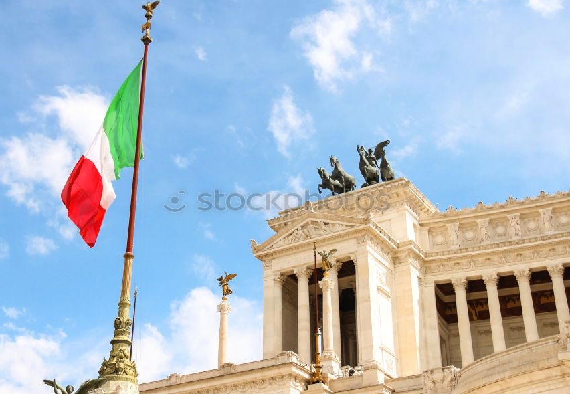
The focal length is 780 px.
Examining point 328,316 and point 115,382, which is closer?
point 115,382

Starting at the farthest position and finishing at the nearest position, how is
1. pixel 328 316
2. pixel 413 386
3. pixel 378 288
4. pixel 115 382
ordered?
pixel 378 288 → pixel 328 316 → pixel 413 386 → pixel 115 382

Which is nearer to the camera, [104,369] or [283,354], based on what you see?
[104,369]

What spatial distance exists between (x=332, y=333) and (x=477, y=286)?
17.6 m

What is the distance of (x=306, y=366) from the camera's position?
38817mm

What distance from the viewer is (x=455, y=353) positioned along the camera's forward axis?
59.3 metres

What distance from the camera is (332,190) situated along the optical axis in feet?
205

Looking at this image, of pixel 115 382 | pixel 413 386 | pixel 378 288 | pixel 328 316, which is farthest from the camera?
pixel 378 288

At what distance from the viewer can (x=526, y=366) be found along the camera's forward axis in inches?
1025

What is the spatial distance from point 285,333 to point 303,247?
6.24 m

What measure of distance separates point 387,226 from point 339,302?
713 centimetres

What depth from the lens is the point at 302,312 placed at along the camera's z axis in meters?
51.6

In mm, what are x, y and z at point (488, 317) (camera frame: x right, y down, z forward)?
(15743, 9339, 60743)

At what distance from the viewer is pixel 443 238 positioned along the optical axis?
58444 mm

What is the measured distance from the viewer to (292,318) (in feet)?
183

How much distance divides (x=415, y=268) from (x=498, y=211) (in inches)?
317

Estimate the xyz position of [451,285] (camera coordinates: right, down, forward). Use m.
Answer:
(12.29, 6.51, 57.70)

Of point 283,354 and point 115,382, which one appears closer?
point 115,382

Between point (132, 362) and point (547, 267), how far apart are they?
1681 inches

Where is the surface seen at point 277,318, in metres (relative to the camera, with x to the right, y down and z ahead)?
(-0.48, 8.26, 52.99)

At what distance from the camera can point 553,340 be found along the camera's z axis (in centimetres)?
2652

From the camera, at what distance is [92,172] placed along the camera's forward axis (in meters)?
22.1

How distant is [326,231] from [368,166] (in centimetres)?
1116
